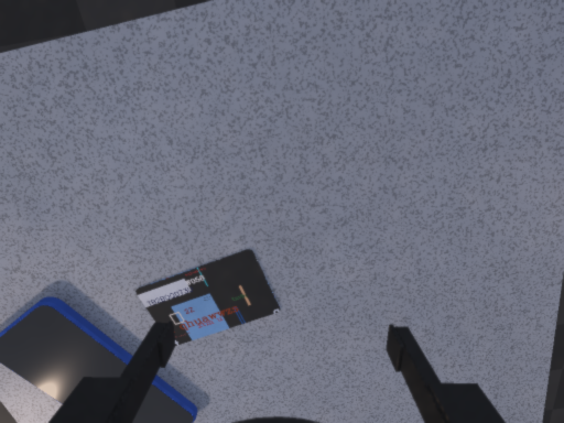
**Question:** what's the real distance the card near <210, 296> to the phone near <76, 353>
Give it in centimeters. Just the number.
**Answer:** 10.5

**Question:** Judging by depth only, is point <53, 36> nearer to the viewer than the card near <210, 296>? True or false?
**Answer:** true

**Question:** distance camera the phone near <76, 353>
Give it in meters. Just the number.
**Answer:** 0.224

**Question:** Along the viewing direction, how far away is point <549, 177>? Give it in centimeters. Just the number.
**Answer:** 19.2

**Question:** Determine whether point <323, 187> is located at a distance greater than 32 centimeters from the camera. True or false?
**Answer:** false

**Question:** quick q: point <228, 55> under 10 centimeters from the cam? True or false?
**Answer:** false

